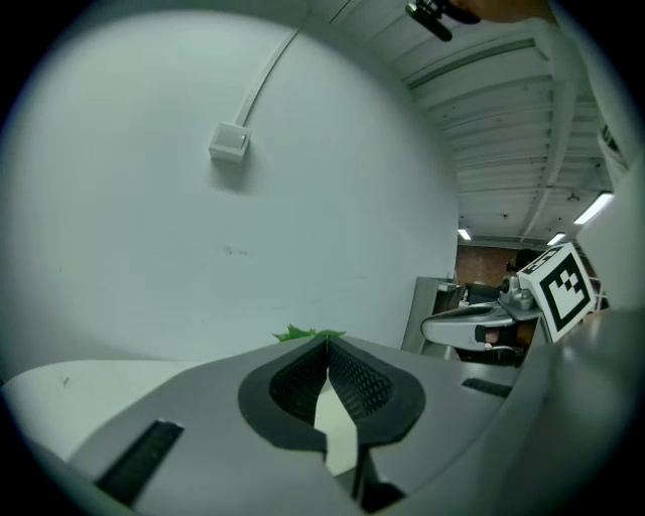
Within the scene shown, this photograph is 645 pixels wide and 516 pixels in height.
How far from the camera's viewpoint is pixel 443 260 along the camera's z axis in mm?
1112

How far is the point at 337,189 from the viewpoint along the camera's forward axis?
50.3 cm

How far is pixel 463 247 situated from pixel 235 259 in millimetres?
5438

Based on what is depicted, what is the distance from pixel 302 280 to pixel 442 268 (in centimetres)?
127.0

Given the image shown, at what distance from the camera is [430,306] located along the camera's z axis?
2.465ft

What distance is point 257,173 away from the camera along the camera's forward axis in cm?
36.8

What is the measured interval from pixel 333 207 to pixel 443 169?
1381 mm

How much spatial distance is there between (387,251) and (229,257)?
62.3 cm

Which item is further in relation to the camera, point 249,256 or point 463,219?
point 463,219

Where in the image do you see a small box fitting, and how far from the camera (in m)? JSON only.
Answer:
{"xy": [229, 142], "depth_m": 0.283}

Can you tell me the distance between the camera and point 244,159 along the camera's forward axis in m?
0.34

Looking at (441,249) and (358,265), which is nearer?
(358,265)

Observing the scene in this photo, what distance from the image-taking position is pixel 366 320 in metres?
0.64

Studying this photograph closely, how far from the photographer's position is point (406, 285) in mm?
792

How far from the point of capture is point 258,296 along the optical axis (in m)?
0.40

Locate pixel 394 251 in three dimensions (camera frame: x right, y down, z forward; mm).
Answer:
(344, -40, 698)

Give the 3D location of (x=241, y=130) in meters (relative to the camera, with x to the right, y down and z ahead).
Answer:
(-0.209, -0.330, 0.291)

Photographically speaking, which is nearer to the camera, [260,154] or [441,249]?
[260,154]
